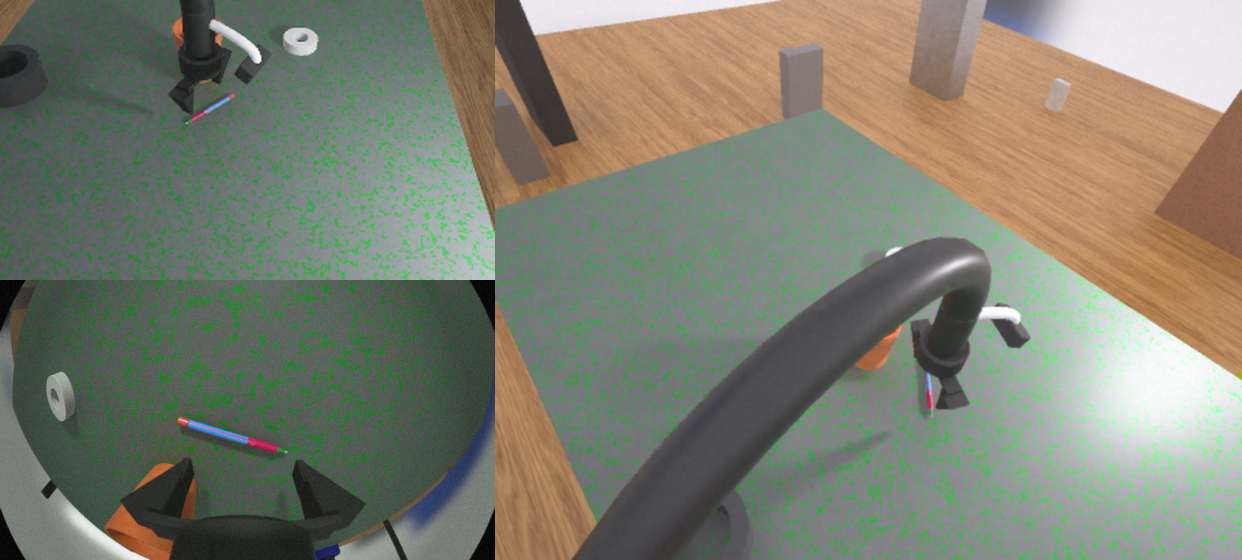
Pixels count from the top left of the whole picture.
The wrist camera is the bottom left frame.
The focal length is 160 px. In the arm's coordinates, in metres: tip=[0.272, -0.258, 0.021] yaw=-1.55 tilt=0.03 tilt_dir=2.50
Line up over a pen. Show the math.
Pen: at (229, 435)
Spot straight below the gripper: (244, 442)
Offset right in the image ≈ -0.013 m
Offset up in the image ≈ 0.011 m
Image right, in the arm's axes = (cos(yaw), sin(yaw)) = (cos(-1.55), sin(-1.55)) = (0.021, -1.000)
Image up, in the arm's axes = (-sin(yaw), cos(yaw)) = (1.000, 0.021)
Move = offset right * image right + offset up * image up = -0.013 * (0.021, -1.000) + 0.011 * (1.000, 0.021) = (0.011, 0.013) m
Goal = tip + move = (0.272, -0.258) + (0.011, 0.013) = (0.283, -0.245) m
Distance to move = sqrt(0.011^2 + 0.013^2) = 0.017 m
Lined up before the move (within 0.02 m)? 0.017 < 0.02, so yes
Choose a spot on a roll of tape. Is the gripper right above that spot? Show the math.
Roll of tape: at (67, 397)
Spot straight below the gripper: (244, 442)
Offset right in the image ≈ -0.224 m
Offset up in the image ≈ 0.056 m
Image right, in the arm's axes = (cos(yaw), sin(yaw)) = (cos(-1.55), sin(-1.55)) = (0.021, -1.000)
Image up, in the arm's axes = (-sin(yaw), cos(yaw)) = (1.000, 0.021)
Move = offset right * image right + offset up * image up = -0.224 * (0.021, -1.000) + 0.056 * (1.000, 0.021) = (0.051, 0.225) m
Goal = tip + move = (0.272, -0.258) + (0.051, 0.225) = (0.323, -0.033) m
Distance to move = sqrt(0.051^2 + 0.225^2) = 0.231 m
Lined up (within 0.02 m)? 0.231 >= 0.02, so no
